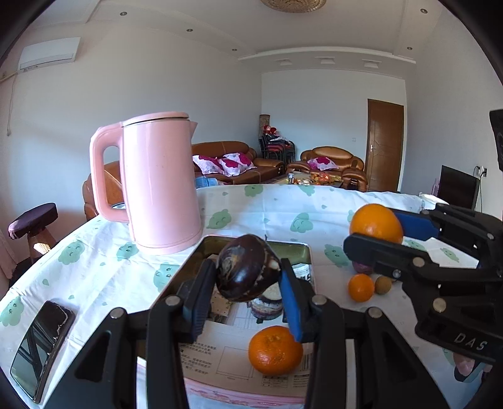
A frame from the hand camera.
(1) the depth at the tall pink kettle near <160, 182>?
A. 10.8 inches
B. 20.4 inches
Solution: A
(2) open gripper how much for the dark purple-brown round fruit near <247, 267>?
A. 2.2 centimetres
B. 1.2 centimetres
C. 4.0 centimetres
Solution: C
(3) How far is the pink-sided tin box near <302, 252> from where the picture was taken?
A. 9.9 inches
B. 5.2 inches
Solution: A
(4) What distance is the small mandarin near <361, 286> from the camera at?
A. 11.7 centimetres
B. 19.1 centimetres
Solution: B
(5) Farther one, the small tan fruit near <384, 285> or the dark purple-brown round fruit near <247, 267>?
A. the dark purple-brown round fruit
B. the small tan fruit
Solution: B
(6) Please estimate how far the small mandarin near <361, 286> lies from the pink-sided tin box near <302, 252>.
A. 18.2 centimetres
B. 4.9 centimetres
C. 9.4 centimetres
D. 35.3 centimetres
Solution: C
